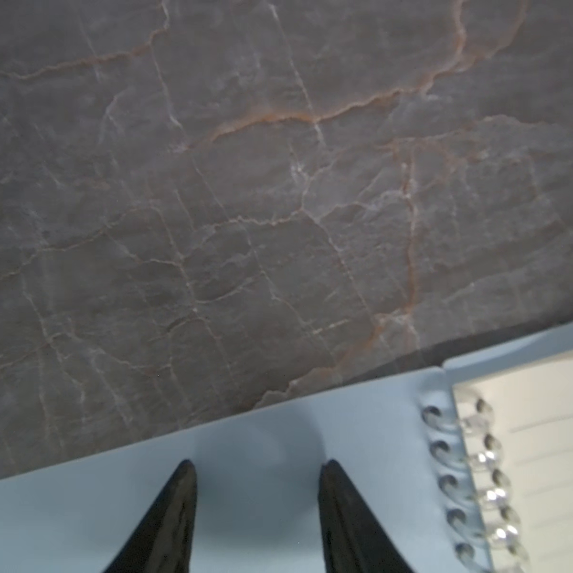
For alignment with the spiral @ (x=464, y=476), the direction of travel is right.
